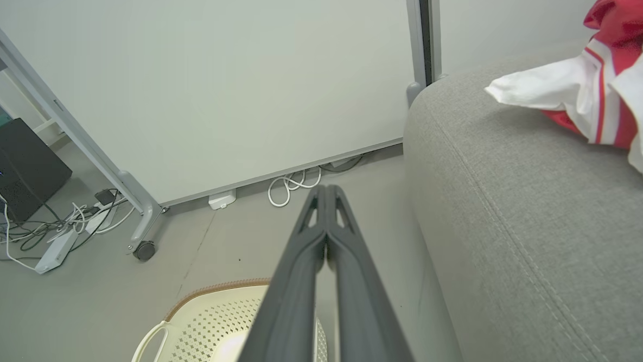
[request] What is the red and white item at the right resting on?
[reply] The grey upholstered seat
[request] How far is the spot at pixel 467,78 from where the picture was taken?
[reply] The depth of the spot at pixel 467,78 is 400 millimetres.
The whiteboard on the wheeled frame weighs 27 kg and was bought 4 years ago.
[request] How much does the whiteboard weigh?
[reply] The whiteboard weighs 27 kg.
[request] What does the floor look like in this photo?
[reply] It is a plain, smooth grey floor.
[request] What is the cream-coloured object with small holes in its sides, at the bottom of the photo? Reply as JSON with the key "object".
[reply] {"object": "basket"}
